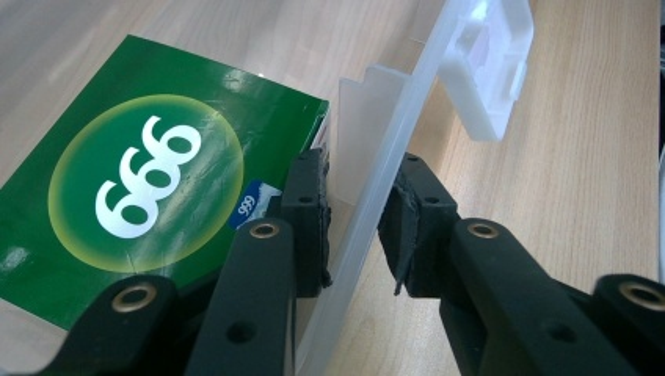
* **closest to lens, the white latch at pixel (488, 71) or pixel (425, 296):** Pixel (425, 296).
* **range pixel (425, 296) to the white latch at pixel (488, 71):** 10 cm.
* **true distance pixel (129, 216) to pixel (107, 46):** 18 cm.
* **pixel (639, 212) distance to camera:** 18 cm.
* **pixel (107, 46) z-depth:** 22 cm.
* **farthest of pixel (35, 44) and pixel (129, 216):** Pixel (35, 44).
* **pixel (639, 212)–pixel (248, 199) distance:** 21 cm.
